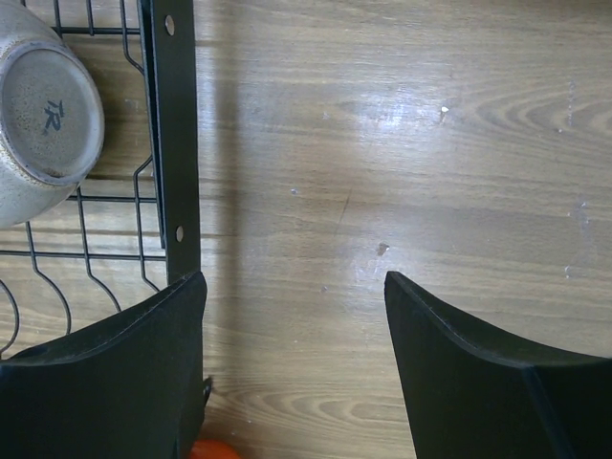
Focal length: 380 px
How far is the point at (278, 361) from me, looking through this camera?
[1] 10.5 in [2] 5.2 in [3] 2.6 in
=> [1] 10.5 in
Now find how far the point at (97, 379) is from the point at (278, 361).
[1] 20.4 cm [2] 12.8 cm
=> [1] 20.4 cm
